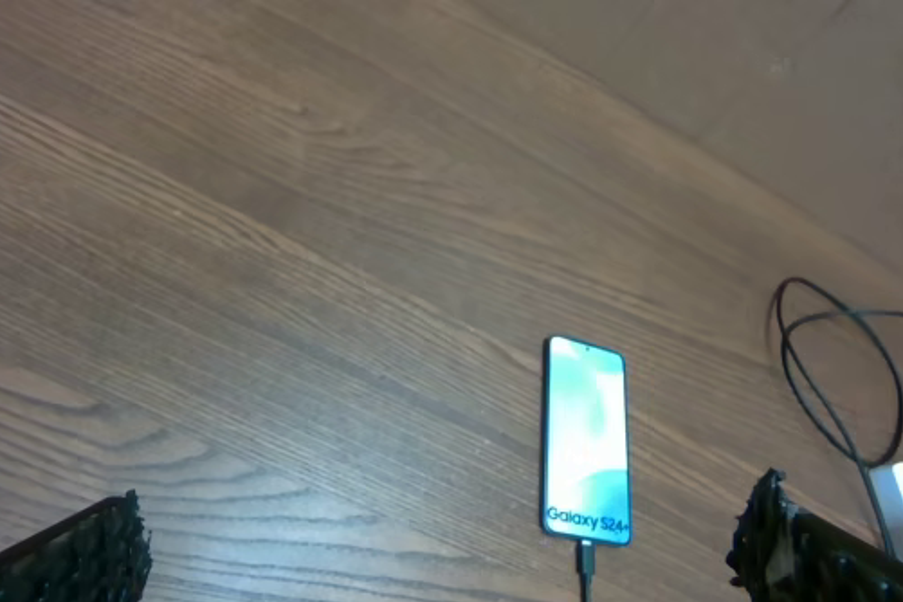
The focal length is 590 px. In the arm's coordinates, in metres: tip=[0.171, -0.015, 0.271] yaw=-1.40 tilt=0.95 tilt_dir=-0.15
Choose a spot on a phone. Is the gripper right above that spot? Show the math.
Phone: pixel (586, 503)
Going straight down, the gripper lands at: (220, 572)
Error right in the picture ≈ 0.251 m
Error up in the picture ≈ 0.052 m
Picture right, in the arm's axes = (cos(yaw), sin(yaw)) = (cos(-1.40), sin(-1.40)) = (0.170, -0.985)
Picture up, in the arm's axes = (-sin(yaw), cos(yaw)) = (0.985, 0.170)
Move = error right × picture right + error up × picture up = 0.251 × (0.170, -0.985) + 0.052 × (0.985, 0.170) = (0.094, -0.238) m
Goal = tip + move = (0.171, -0.015) + (0.094, -0.238) = (0.265, -0.253) m
Distance to move = √(0.094² + (-0.238)²) = 0.256 m
Lined up (within 0.02 m)? 0.256 ≥ 0.02, so no
